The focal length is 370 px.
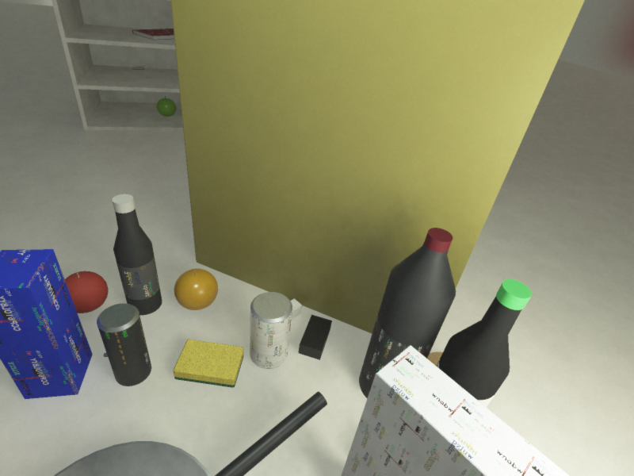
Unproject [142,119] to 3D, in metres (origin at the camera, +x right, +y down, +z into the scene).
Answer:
(-0.678, -0.460, 1.447)

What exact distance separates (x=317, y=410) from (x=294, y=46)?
1.629 feet

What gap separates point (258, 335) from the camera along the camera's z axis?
1.911 ft

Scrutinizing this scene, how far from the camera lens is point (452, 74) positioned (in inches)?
17.54

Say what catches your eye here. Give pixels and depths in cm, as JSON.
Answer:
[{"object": "bottle", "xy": [411, 305], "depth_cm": 46.8}, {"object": "sponge", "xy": [209, 363], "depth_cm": 59.8}, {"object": "block", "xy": [315, 337], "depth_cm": 66.4}, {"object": "can", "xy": [124, 343], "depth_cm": 51.9}]

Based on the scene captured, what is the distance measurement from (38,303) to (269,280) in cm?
39.2

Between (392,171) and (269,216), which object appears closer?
(392,171)

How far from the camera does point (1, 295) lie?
1.414ft

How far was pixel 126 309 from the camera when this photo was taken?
0.530 meters

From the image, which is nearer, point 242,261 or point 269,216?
point 269,216

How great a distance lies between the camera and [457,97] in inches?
17.93

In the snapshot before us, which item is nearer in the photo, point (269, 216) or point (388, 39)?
point (388, 39)

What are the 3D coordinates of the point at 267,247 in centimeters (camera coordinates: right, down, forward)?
(-9.5, 1.7, 71.5)

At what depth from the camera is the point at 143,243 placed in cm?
62.1

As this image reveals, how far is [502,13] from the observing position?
0.398 m

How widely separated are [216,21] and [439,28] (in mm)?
309

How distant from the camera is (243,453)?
470 mm

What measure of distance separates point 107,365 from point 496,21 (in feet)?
2.360
